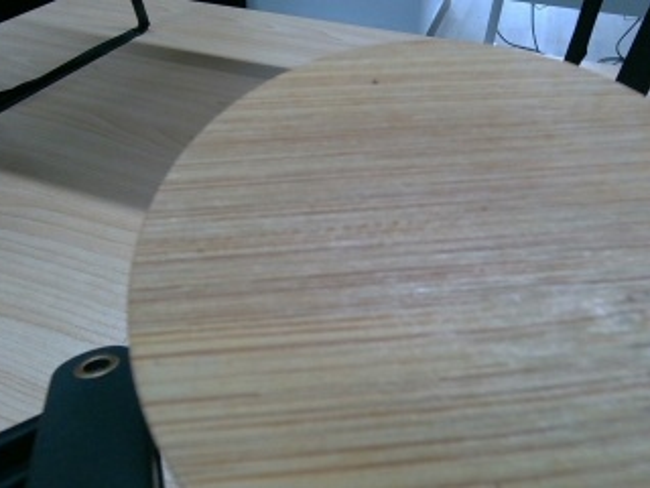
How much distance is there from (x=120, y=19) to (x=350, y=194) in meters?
0.54

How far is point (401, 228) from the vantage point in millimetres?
62

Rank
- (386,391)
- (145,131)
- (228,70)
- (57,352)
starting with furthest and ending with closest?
1. (228,70)
2. (145,131)
3. (57,352)
4. (386,391)

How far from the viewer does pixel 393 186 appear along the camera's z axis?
0.07 m

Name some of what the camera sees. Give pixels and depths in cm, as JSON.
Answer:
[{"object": "bamboo lid", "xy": [466, 283], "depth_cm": 5.8}]

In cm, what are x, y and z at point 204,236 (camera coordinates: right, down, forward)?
(-1.7, -0.1, 6.3)

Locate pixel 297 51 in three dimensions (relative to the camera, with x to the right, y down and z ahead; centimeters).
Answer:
(-2.5, -18.4, 42.9)

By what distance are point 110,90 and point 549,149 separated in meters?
0.40

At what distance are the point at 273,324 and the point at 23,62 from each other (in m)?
0.49

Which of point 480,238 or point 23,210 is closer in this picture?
point 480,238

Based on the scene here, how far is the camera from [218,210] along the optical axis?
65mm

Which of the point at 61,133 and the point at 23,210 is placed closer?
the point at 23,210

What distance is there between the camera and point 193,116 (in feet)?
1.15

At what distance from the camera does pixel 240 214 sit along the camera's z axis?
0.213 ft

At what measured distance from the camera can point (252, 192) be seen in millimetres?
67

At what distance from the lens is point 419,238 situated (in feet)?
0.20

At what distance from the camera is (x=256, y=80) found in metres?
0.39

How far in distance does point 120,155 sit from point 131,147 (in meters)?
0.01
